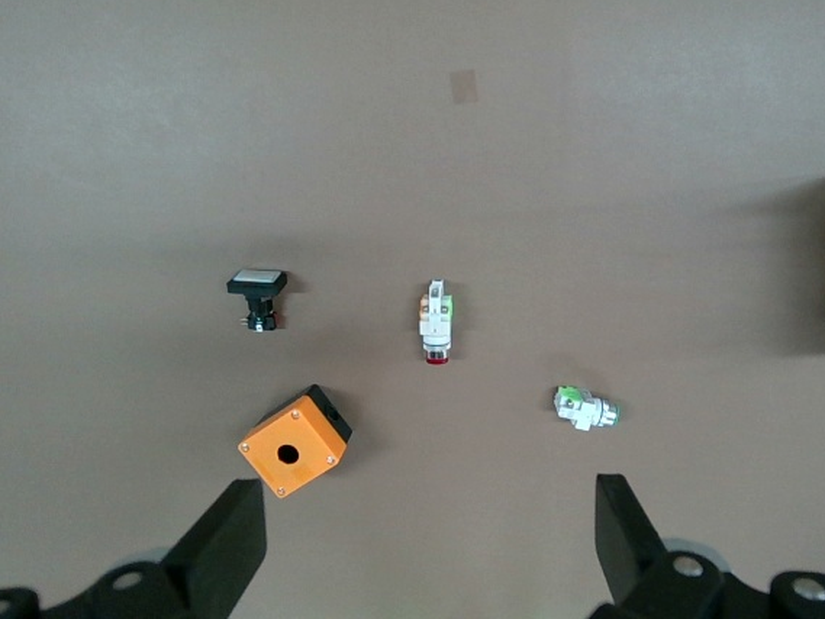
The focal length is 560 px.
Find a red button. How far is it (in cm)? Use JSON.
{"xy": [438, 326], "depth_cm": 55.0}
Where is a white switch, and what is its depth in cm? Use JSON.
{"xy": [585, 409], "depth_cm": 56.5}
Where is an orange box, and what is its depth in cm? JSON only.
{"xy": [295, 441], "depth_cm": 54.8}
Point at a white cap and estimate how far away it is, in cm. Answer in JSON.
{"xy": [260, 293], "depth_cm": 55.2}
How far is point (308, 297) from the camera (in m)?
0.584
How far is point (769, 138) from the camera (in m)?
0.538
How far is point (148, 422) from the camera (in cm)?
61.9
